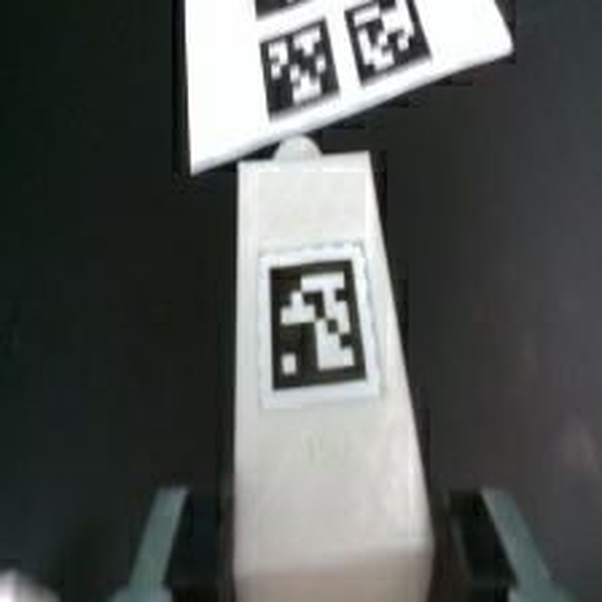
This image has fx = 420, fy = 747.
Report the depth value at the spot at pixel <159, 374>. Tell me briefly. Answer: Roughly 223 millimeters from the viewpoint.
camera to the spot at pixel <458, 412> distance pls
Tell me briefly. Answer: About 198 millimeters.
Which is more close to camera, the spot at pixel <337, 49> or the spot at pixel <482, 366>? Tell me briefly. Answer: Closer: the spot at pixel <482, 366>
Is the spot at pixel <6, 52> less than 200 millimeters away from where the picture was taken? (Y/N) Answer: N
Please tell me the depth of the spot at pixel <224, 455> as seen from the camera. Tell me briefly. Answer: Roughly 204 millimeters from the viewpoint.
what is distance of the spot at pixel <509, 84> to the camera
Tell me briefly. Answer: 263 millimeters or so.
